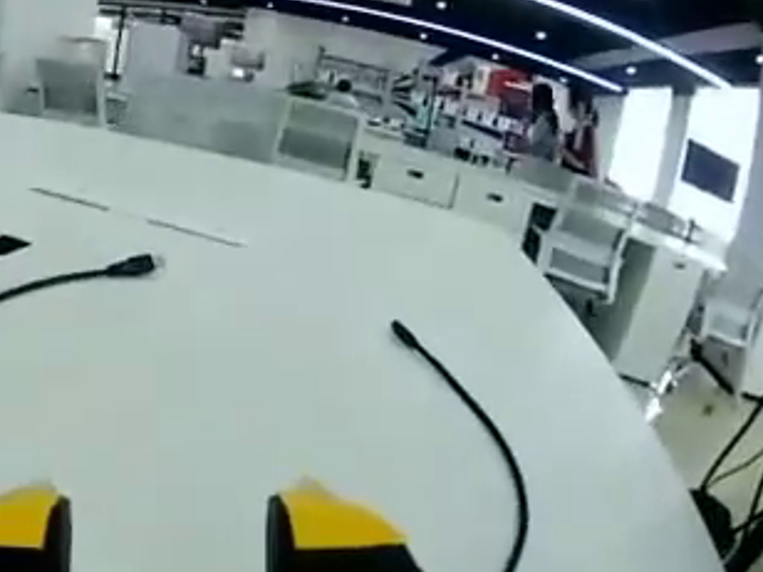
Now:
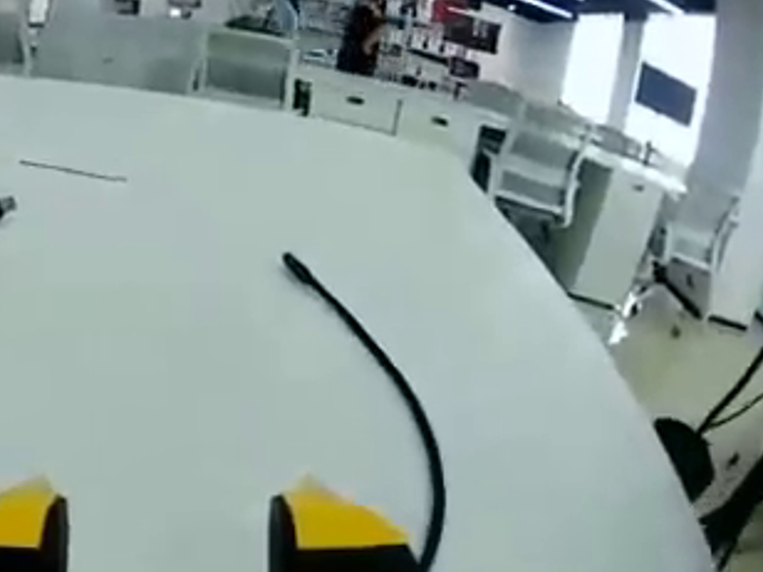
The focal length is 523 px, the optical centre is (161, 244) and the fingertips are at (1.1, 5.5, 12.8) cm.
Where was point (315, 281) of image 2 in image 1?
[423, 348]
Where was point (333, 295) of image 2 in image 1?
[440, 364]
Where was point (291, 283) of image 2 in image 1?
[400, 349]
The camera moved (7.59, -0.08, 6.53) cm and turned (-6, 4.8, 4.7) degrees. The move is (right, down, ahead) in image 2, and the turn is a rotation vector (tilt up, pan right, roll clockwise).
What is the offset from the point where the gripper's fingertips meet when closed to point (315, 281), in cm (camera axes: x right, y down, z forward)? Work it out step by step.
Match in image 1: (423, 348)
Lens distortion: too large to triangulate
Depth ≈ 34.4 cm
Right of the camera ≈ 10.5 cm
Down from the camera ≈ 2.5 cm
From the fingertips = (right, down, depth) - fingertips = (10.5, 2.5, 34.4) - (1.1, 5.5, 12.8) = (9.4, -3.0, 21.6) cm
Between the fingers? no
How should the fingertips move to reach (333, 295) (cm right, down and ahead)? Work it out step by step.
Match in image 1: (440, 364)
Lens distortion: too large to triangulate
Depth ≈ 33.0 cm
Right of the camera ≈ 11.3 cm
Down from the camera ≈ 3.4 cm
From the fingertips = (right, down, depth) - fingertips = (11.3, 3.4, 33.0) - (1.1, 5.5, 12.8) = (10.2, -2.1, 20.2) cm
Between the fingers? no
